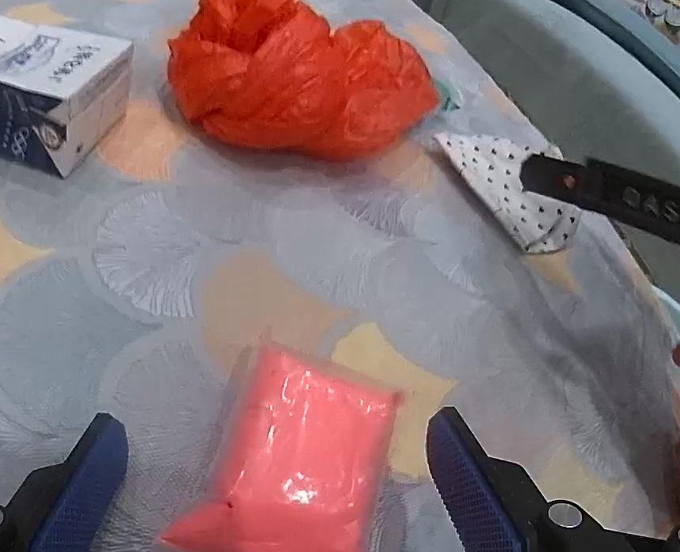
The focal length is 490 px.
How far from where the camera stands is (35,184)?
15.3 cm

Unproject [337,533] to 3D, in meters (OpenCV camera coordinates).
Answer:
(0.001, 0.060, 0.102)

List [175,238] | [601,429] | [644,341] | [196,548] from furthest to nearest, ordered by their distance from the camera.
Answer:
[644,341] → [601,429] → [175,238] → [196,548]

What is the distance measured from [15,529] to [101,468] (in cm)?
3.0

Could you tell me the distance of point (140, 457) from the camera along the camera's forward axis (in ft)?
0.366

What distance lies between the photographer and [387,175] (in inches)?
9.37

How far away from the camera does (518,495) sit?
82mm

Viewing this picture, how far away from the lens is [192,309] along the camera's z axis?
14.8 centimetres

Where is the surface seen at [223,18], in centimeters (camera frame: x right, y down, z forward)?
(-4.9, -11.5, 19.0)

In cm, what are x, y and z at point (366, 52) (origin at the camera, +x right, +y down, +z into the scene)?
(1.5, -10.9, 22.0)

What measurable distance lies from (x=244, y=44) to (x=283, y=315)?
0.395 feet

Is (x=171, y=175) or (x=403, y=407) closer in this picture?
(x=403, y=407)

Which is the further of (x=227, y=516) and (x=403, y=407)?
(x=403, y=407)

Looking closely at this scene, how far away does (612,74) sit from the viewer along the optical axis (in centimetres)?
78.8

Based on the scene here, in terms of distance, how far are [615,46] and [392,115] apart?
3.645ft

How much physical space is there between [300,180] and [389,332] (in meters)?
0.080

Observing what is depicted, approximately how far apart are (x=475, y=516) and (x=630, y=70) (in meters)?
1.107

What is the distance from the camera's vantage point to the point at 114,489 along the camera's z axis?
0.315 feet

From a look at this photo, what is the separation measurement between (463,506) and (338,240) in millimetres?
120

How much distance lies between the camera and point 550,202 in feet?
0.825

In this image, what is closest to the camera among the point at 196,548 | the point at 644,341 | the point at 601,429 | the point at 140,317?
the point at 196,548

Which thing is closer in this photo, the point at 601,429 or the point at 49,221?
the point at 49,221

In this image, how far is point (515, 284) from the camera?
222 mm
